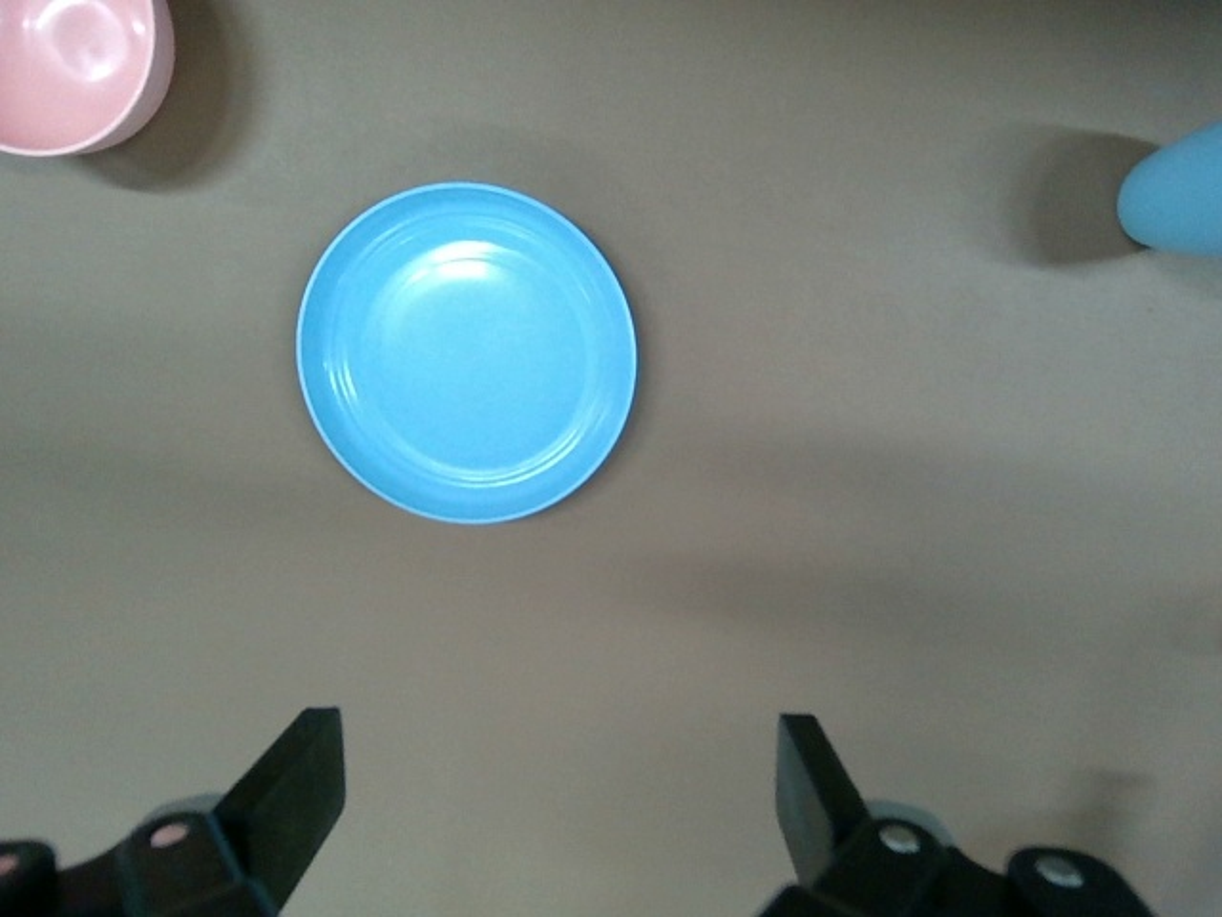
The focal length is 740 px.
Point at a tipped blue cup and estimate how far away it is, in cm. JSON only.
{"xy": [1175, 190], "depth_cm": 38.8}
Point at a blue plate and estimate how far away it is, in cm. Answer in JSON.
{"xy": [466, 352], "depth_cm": 45.0}
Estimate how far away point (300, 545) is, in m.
0.484
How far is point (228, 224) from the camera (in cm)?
43.7
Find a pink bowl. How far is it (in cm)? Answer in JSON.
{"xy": [69, 67], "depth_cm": 40.6}
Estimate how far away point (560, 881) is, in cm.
54.6
